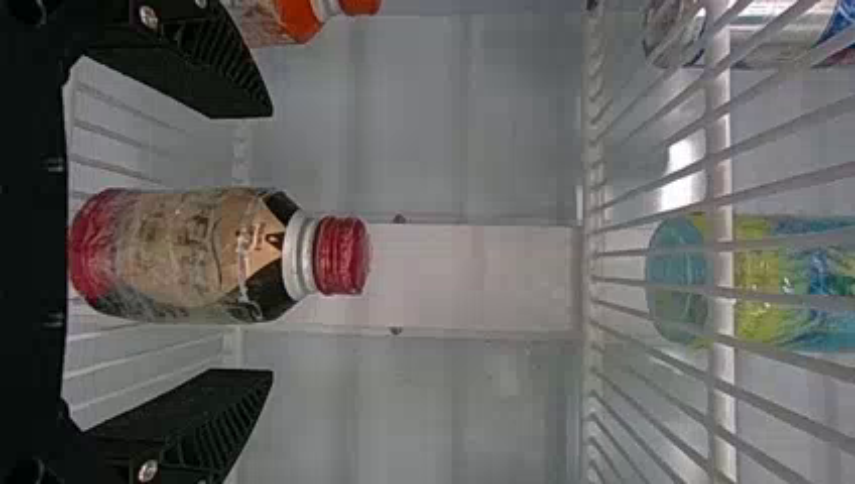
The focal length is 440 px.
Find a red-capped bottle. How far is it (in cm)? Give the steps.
Pixel: (202, 257)
Edge pixels: (219, 190), (219, 321)
Size in the image = 321 − 190 = 131 px
Actual size ≈ 6.0 cm
Depth = focal length × actual size ÷ size in the image = 440 × 6.0 ÷ 131 = 20.2 cm
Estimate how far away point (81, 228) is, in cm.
19.4
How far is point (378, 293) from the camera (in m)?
0.36
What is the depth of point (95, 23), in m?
0.09
